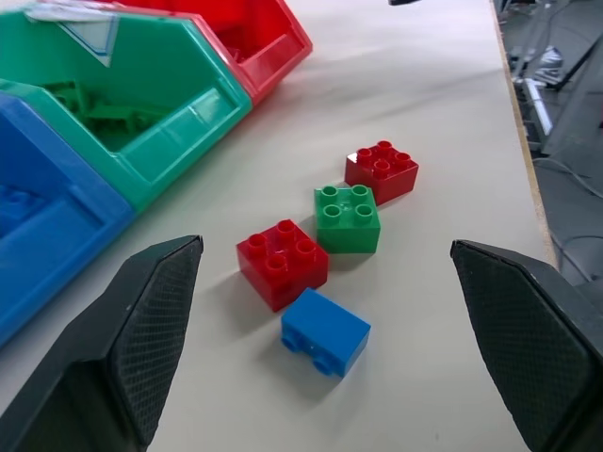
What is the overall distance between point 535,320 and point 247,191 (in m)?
0.187

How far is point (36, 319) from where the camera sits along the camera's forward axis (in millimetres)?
170

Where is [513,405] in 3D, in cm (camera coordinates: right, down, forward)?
(4.3, 3.6, 7.5)

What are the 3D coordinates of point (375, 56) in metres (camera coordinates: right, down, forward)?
(0.079, -0.182, 0.392)

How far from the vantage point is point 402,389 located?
14.3cm

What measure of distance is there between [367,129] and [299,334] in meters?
0.187

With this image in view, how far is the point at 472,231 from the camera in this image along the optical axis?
0.674 ft

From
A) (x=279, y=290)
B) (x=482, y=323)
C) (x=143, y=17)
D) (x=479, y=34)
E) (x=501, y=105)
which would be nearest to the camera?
(x=482, y=323)

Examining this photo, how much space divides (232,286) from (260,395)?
0.056 m

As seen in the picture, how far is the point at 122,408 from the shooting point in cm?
6.1

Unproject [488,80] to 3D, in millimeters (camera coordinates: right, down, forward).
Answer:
(175, -138, 345)

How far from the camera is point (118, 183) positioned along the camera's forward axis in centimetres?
17.6

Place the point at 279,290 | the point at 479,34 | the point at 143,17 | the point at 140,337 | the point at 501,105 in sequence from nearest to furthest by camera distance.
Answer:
the point at 140,337 → the point at 279,290 → the point at 143,17 → the point at 501,105 → the point at 479,34

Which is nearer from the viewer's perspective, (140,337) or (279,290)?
(140,337)

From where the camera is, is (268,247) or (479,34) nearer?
(268,247)

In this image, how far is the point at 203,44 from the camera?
0.247 meters

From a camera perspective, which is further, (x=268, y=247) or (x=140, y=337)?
(x=268, y=247)

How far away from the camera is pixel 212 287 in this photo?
18.3 cm

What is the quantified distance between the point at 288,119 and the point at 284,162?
0.060 meters

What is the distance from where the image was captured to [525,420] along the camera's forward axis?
0.232 feet

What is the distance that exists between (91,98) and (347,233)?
239 millimetres

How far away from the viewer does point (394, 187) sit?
222 millimetres

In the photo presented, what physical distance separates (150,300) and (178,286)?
16 mm
